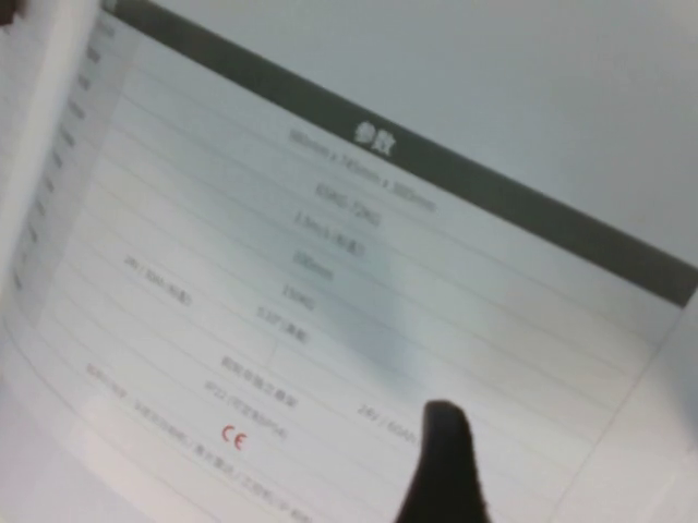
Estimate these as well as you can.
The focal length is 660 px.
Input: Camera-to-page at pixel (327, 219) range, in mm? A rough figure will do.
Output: Looks like 156 millimeters.
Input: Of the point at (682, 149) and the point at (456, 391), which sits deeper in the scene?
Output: The point at (456, 391) is deeper.
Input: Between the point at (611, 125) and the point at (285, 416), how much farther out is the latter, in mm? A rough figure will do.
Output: The point at (285, 416) is 34 millimeters farther back.
